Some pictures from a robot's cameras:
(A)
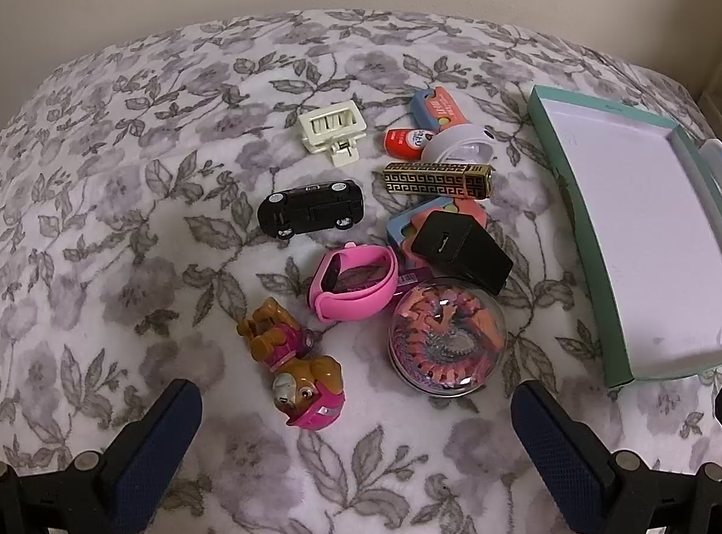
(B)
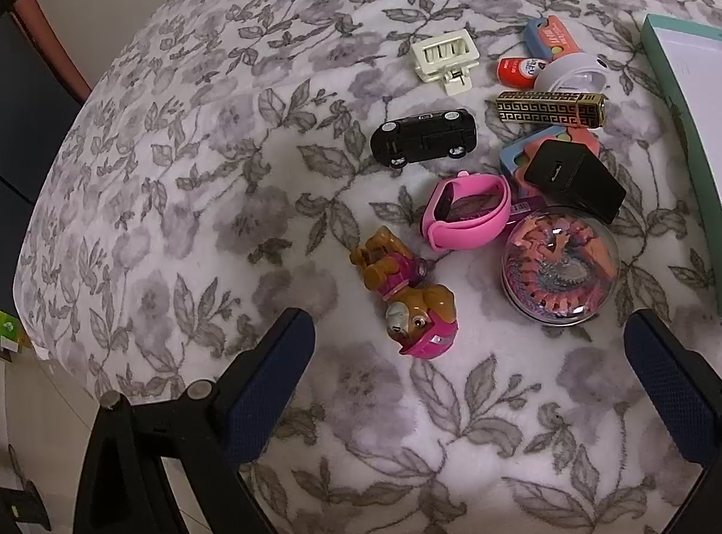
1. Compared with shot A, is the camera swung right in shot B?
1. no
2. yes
1.
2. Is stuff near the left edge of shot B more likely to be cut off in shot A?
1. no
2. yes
2.
